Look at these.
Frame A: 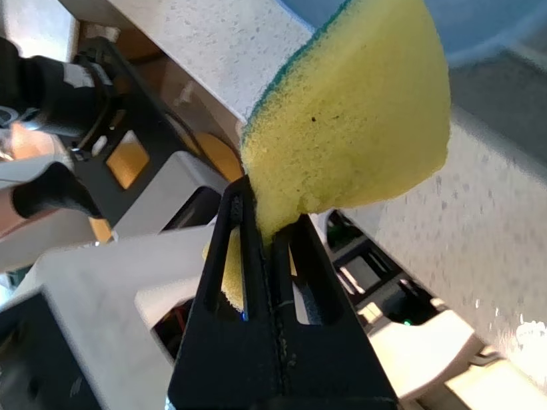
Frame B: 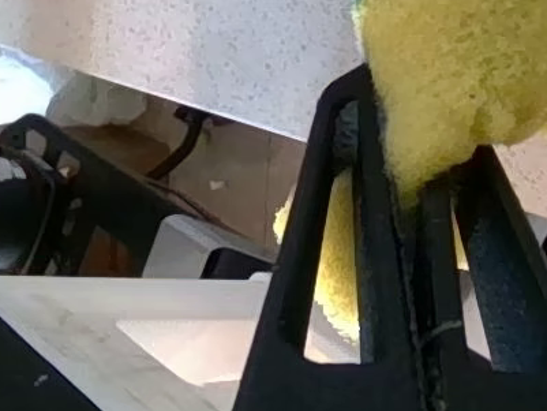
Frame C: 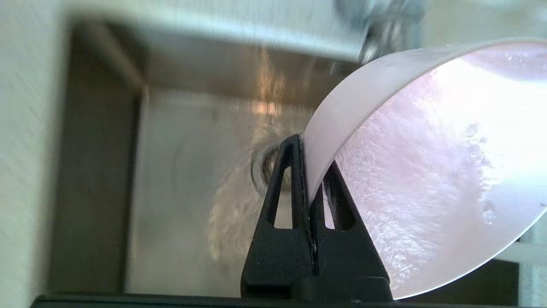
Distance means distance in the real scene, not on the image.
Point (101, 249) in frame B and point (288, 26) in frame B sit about 10.5 inches from each other.
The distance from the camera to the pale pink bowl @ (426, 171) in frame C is 6.8 inches.
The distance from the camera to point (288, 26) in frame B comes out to 19.8 inches.
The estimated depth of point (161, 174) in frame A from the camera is 18.7 inches.
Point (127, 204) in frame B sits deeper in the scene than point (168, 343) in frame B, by 9.3 inches.
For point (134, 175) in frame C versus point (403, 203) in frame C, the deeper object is point (134, 175) in frame C.
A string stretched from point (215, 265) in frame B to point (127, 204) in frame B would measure 4.3 inches.
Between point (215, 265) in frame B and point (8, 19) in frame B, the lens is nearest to point (215, 265) in frame B.
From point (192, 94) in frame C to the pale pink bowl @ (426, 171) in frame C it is 14.2 inches.
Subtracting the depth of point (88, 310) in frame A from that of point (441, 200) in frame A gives 2.2 inches.
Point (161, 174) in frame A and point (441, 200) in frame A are 11.9 inches apart.
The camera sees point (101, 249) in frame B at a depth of 27.0 inches.
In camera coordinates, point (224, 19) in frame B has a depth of 21.3 inches.
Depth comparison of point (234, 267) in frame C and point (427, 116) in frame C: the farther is point (234, 267) in frame C.
